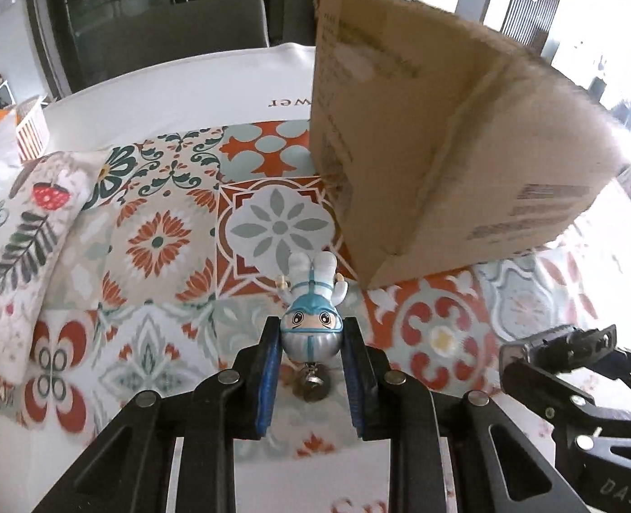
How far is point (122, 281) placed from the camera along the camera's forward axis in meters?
0.163

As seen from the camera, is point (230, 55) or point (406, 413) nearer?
point (406, 413)

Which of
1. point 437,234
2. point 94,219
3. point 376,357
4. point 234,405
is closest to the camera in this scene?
point 234,405

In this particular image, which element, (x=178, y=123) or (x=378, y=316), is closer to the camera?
(x=378, y=316)

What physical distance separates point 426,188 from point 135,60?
25.26 inches

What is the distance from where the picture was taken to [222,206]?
202mm

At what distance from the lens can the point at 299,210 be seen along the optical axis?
0.677ft

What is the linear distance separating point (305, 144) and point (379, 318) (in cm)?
17.3

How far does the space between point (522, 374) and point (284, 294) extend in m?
0.124

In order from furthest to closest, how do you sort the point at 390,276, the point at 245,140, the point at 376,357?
the point at 245,140 > the point at 390,276 > the point at 376,357

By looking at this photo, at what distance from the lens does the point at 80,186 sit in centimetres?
17.6

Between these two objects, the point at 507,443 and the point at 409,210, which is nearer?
the point at 507,443

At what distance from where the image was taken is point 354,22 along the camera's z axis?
0.315 feet

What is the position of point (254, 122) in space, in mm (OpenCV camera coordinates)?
(-64, -142, 265)

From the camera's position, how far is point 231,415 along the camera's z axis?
6.6cm

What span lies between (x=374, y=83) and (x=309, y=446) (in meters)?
0.181

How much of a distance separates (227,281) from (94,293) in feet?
0.350

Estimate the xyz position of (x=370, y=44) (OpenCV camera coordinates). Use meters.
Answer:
(0.024, -0.091, 0.092)

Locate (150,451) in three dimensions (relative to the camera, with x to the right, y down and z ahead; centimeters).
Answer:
(-4.0, 4.8, 4.6)

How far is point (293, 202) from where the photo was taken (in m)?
0.210

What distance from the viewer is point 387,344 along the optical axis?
0.159 meters

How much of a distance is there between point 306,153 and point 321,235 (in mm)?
92

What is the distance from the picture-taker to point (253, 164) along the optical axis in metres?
0.229
